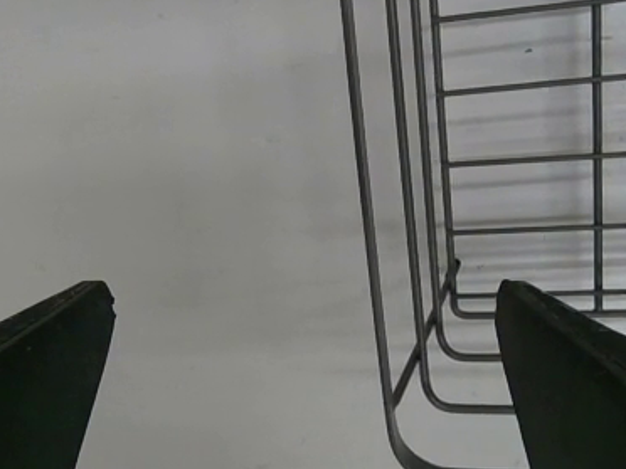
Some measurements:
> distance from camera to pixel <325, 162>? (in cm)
31.5 centimeters
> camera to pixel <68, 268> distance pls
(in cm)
36.4 centimeters
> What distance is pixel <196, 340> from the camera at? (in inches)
14.2 inches
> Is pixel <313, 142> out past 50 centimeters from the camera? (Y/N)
N
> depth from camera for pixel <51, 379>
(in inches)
4.8 inches
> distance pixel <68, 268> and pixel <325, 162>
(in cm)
15.8 centimeters
